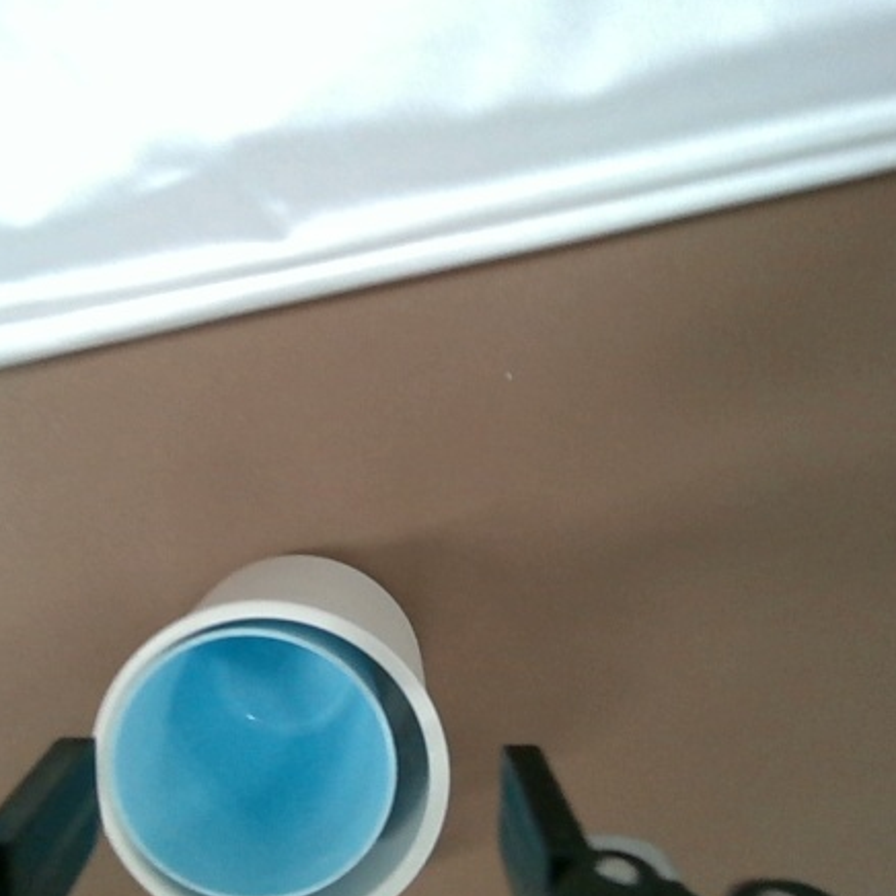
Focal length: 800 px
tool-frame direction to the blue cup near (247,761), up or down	down
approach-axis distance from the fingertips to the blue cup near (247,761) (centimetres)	9.8
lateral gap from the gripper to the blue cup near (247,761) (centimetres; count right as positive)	-2.4
